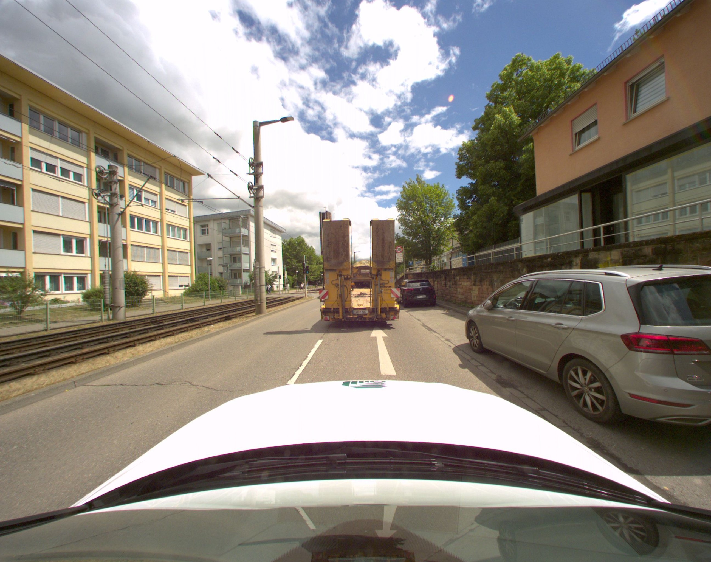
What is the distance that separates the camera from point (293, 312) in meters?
13.5

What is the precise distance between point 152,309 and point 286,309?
11.3 meters

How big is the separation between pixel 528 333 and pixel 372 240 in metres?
5.49

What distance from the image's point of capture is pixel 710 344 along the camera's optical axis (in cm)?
220

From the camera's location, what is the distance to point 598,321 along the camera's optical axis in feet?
9.06

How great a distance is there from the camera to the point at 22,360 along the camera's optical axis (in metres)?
6.37

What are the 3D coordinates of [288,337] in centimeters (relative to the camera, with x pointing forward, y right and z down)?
(742, -200, 159)

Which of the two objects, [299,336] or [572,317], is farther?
[299,336]

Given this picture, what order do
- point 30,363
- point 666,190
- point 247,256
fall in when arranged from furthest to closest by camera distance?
point 247,256
point 666,190
point 30,363

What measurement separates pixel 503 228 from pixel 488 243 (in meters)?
1.30

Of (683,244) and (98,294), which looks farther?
(98,294)

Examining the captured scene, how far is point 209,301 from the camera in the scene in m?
25.9

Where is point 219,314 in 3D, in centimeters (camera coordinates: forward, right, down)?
(1500, -793, 193)

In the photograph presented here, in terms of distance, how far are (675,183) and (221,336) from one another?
1284 centimetres

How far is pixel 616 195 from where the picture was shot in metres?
9.18

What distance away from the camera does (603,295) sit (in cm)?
276

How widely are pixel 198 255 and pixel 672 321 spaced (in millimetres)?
55967

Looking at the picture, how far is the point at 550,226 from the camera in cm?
1115

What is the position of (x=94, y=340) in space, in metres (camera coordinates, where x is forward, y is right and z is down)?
(8.08, -8.07, 1.84)

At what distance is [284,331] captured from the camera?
8.24m

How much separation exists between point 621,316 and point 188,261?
115ft

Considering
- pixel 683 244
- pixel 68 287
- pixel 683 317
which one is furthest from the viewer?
pixel 68 287
